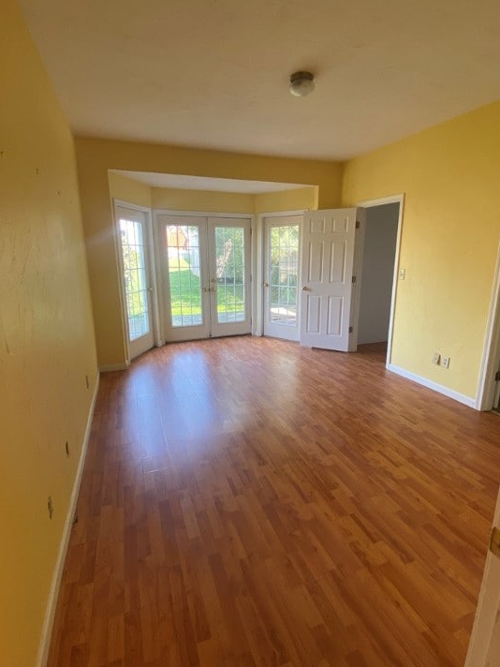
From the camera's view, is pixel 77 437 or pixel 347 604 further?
pixel 77 437

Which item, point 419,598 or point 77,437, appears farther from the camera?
point 77,437

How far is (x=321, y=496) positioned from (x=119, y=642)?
120cm

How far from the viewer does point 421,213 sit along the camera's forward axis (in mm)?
3329

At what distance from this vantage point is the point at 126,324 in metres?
4.19

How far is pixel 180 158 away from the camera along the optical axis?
3.66 meters

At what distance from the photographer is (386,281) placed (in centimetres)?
503

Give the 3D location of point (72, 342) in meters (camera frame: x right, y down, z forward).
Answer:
(-1.27, 0.06, 2.38)

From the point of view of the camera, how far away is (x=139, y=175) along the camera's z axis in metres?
3.90

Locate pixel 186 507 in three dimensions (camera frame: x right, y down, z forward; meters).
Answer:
(-0.37, 1.02, 1.95)

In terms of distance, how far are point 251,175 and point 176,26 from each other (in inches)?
94.8

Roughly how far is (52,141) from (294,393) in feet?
9.51

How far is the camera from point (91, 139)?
3374mm

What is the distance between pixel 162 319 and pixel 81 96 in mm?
3114

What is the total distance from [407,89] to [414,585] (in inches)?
121

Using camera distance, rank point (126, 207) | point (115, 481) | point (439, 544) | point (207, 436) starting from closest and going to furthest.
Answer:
point (439, 544) → point (115, 481) → point (207, 436) → point (126, 207)

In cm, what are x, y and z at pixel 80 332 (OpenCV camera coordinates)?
(-143, -2, 281)

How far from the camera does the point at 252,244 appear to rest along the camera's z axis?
540cm

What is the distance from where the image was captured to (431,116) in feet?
9.27

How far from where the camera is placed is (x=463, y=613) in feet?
4.51

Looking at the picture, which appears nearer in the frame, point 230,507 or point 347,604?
point 347,604

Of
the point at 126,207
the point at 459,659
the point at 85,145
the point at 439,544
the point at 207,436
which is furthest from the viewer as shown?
the point at 126,207

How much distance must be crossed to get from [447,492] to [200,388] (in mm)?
2363
